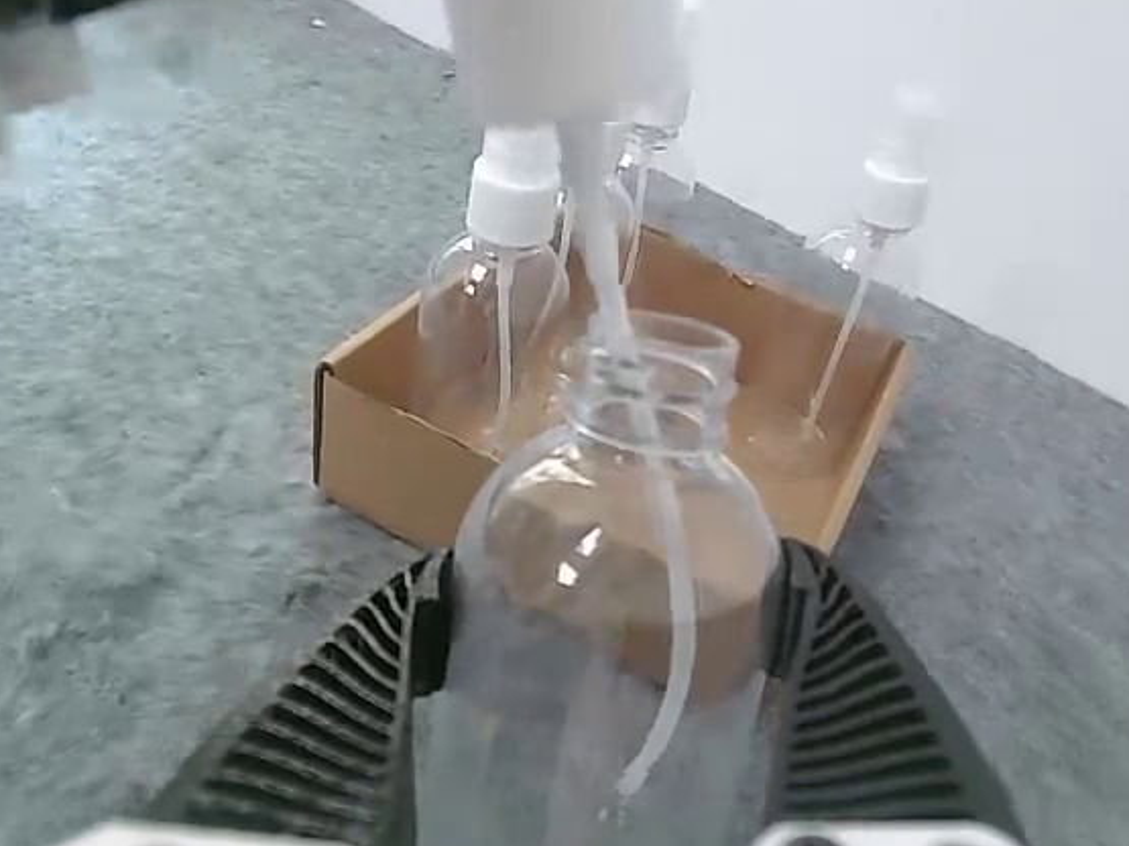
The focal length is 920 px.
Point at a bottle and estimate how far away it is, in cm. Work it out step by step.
Pixel: (546, 712)
Edges: (457, 577), (766, 628)
Span in pixels = √((766 - 457)² + (628 - 577)²) = 313 px
True span ≈ 4.1 cm
Distance = focal length · true span / span in pixels = 920 · 4.1 / 313 = 12.1 cm
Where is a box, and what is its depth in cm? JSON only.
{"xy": [387, 464], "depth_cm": 26.2}
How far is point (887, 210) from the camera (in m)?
0.298
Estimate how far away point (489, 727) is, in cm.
12.2
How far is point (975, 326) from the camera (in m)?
0.452
